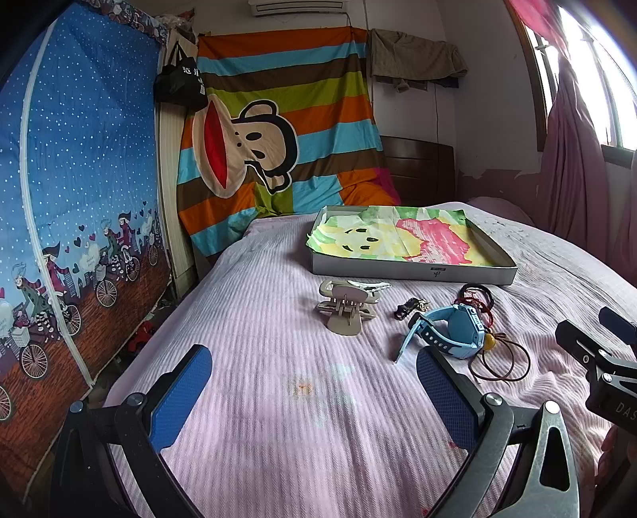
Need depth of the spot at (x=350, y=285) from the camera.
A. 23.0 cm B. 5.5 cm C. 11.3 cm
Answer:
A. 23.0 cm
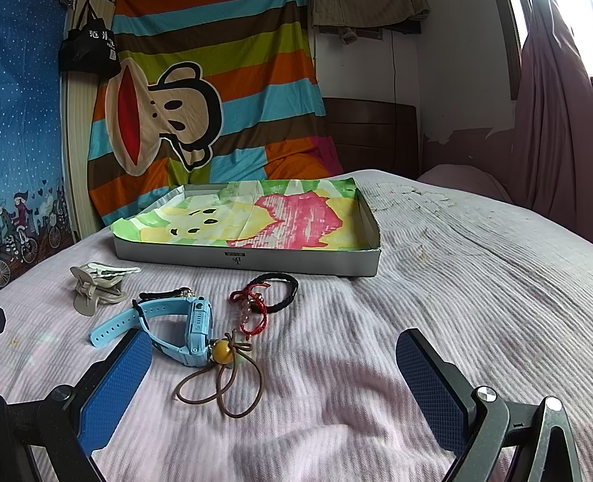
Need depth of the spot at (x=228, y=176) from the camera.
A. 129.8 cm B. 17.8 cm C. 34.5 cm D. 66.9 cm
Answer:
A. 129.8 cm
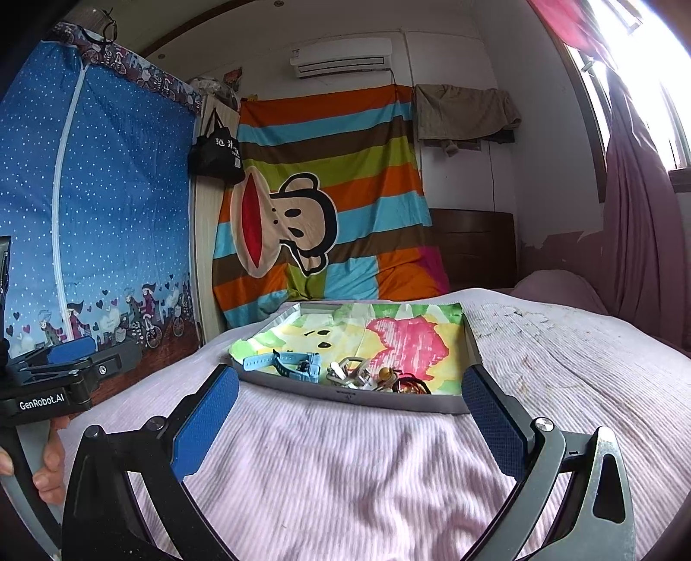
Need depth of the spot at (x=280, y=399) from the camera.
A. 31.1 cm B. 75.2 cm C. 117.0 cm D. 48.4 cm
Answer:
A. 31.1 cm
